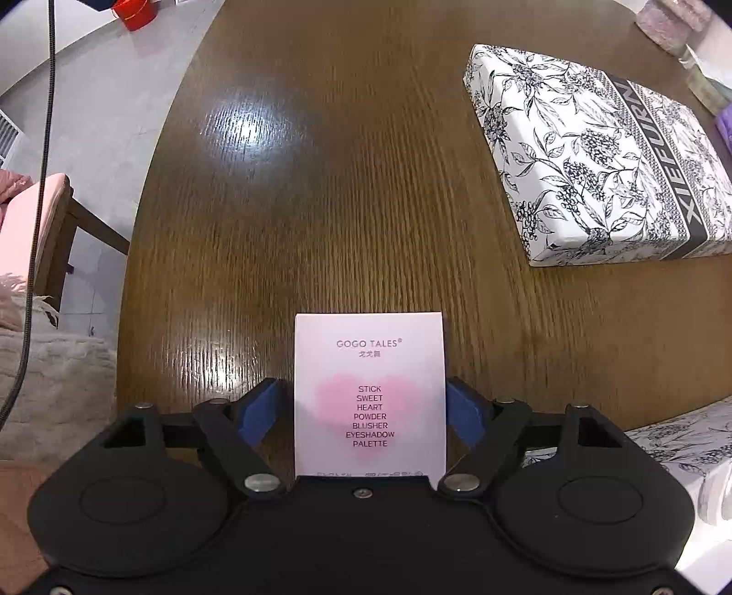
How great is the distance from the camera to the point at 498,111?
17.1 cm

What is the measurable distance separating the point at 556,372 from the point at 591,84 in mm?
210

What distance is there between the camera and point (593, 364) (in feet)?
0.521

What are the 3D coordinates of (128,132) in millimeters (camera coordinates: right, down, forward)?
(-947, -680, 1025)

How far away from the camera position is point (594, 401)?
153 mm

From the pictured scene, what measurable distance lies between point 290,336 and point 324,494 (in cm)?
11.6

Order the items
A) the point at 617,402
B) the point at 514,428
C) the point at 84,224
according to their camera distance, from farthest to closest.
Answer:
the point at 84,224
the point at 617,402
the point at 514,428

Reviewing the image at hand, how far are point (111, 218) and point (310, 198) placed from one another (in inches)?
44.39

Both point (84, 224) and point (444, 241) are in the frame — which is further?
point (84, 224)

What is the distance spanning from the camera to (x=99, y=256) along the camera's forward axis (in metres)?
0.890

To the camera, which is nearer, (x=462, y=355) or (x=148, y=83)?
(x=462, y=355)

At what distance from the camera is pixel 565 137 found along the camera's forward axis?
0.154 metres

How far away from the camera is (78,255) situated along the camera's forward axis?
89.5 centimetres

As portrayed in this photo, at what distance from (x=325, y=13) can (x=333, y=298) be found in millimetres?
284

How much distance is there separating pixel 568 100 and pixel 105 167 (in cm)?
144.9

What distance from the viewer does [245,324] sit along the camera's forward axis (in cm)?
16.6

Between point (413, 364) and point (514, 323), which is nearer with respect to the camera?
point (413, 364)

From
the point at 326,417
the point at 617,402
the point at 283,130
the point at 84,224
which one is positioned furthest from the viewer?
the point at 84,224

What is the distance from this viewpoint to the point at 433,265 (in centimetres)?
17.3

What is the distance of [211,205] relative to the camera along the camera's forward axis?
184mm

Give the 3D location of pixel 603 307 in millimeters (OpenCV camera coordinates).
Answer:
(145, 5, 167)

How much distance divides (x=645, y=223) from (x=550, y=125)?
0.080m

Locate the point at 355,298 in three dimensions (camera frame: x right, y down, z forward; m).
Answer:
(-0.003, -0.001, 0.169)
